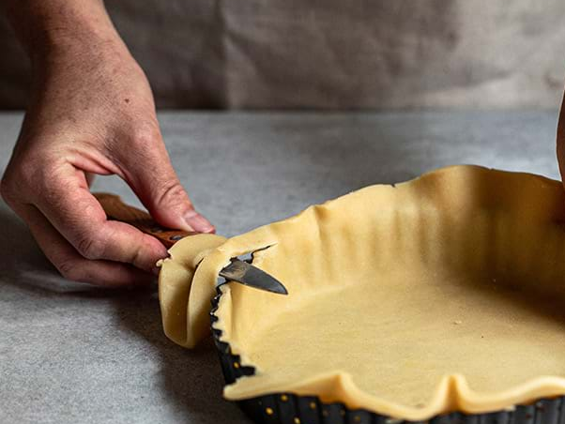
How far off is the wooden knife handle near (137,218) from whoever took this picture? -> Estimated at 101.9 cm.
